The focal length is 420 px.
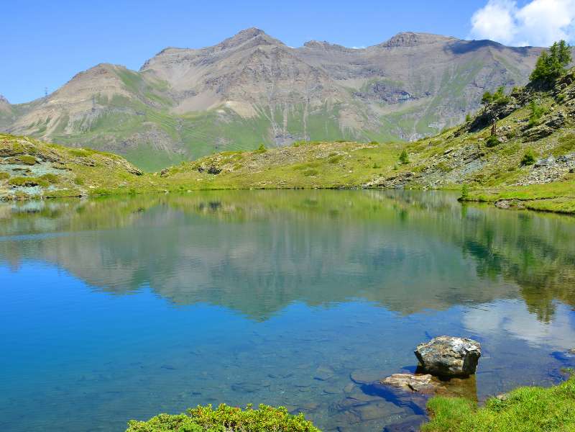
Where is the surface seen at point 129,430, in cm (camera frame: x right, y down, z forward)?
(-663, 898, 1758)

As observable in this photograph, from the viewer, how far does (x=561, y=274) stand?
47406 millimetres

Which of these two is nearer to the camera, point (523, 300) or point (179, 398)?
point (179, 398)

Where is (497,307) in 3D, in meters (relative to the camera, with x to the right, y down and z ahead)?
(18.57, 8.12, 37.09)

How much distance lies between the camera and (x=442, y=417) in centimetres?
1975

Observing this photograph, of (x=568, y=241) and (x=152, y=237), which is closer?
(x=568, y=241)

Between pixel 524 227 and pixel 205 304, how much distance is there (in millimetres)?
63916

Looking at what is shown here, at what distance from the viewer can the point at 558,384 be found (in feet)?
73.6

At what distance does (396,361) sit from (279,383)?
7847mm

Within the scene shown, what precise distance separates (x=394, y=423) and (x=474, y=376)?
7.26 m

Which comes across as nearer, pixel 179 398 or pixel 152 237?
pixel 179 398

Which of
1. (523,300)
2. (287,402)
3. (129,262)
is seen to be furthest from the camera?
(129,262)

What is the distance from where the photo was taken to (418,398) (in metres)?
22.3

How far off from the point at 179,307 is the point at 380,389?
2235 centimetres

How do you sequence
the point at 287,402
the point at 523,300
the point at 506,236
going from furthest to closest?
the point at 506,236, the point at 523,300, the point at 287,402

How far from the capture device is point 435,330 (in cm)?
3231

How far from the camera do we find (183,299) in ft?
137

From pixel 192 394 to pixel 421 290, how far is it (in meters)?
27.4

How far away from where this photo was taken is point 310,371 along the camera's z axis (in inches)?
1014

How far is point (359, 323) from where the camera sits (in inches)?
1341

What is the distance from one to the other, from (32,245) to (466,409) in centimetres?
7187

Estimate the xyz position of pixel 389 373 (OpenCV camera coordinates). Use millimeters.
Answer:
(6172, 9464, 25219)

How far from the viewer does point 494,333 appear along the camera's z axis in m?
31.3
